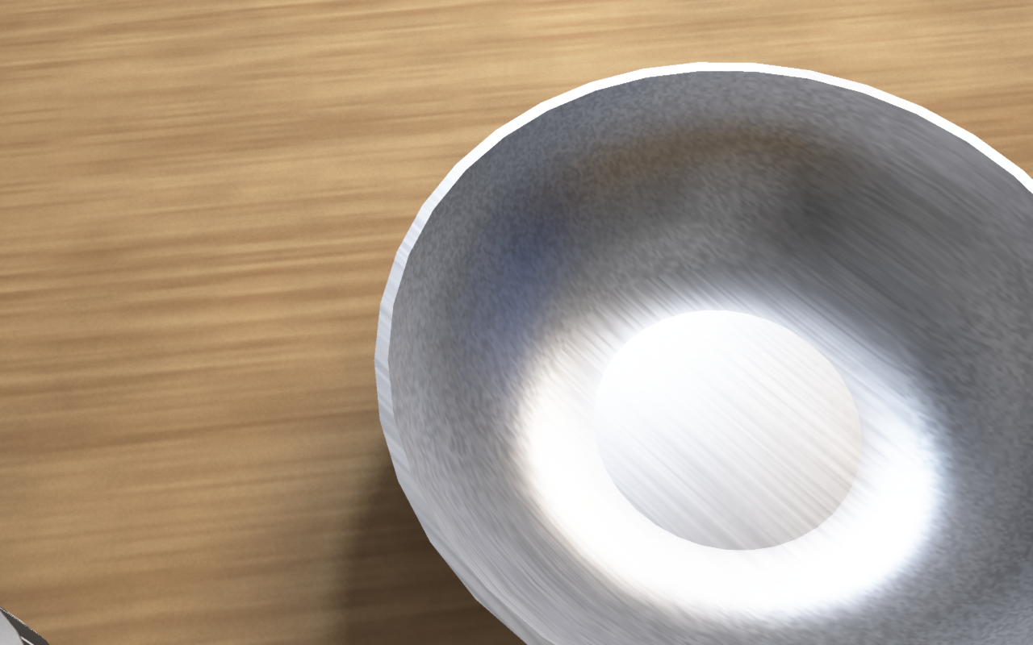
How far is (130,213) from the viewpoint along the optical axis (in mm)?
311

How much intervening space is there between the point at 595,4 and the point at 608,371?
145 millimetres

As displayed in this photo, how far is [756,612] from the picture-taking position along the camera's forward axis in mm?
240

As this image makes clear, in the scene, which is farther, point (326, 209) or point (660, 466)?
point (326, 209)

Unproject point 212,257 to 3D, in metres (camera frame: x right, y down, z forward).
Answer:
(-0.088, -0.019, 0.302)

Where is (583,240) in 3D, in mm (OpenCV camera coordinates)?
(18, -22, 286)

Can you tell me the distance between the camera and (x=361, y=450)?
27.0cm

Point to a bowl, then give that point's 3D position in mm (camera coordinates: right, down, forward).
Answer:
[722,368], at (55, 12, 277)

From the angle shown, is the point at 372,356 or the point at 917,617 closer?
the point at 917,617

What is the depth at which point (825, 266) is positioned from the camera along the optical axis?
28.7cm

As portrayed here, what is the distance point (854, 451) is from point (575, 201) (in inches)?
3.83

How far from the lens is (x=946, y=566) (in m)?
0.24

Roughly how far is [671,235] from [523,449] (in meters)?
0.08

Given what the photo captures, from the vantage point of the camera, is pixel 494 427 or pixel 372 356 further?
pixel 372 356

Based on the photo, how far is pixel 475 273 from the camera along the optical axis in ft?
0.88

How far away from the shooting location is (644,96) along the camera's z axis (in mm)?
278

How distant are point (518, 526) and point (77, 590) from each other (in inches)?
4.24

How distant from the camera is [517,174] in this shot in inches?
10.74
